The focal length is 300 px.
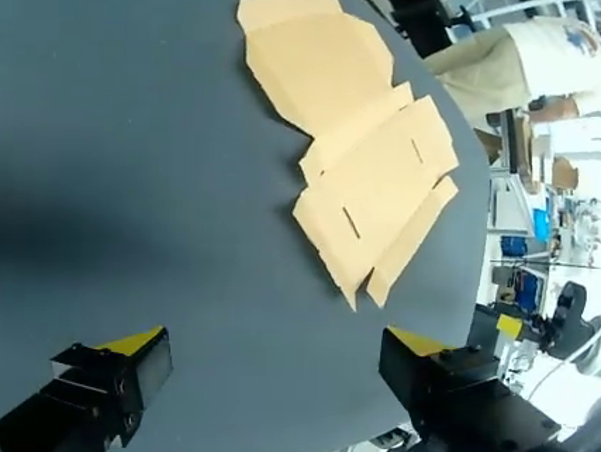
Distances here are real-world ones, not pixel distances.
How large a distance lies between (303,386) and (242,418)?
0.082m

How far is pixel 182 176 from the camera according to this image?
0.228 meters

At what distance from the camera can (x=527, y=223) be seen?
1485mm

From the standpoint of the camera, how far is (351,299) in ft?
1.142

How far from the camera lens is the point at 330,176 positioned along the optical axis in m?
0.324

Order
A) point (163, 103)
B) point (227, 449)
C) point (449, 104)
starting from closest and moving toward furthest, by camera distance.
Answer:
point (163, 103) → point (227, 449) → point (449, 104)

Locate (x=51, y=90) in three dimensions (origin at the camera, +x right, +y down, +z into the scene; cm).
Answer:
(-19.3, -11.0, 15.3)

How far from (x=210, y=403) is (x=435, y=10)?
5.579 feet

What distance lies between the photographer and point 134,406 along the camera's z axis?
0.216 feet

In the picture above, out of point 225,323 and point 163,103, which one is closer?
point 163,103

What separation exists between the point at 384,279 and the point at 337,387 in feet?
0.517

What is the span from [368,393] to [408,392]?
0.366 m

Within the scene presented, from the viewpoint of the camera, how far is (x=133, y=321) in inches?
7.90

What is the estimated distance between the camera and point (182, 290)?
0.228 meters

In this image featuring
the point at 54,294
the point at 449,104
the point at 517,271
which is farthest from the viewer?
the point at 517,271

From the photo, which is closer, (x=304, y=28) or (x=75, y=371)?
(x=75, y=371)

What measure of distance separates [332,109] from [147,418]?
0.381 meters

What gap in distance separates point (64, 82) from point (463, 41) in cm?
136.3

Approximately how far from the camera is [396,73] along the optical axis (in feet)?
1.388

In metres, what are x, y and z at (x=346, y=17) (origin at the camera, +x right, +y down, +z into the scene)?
(0.076, -0.307, 0.355)

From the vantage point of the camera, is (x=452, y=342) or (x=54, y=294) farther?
(x=452, y=342)

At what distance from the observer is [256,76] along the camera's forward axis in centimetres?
26.0

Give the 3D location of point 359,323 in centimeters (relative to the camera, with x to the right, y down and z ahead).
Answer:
(7.8, 12.4, 36.2)
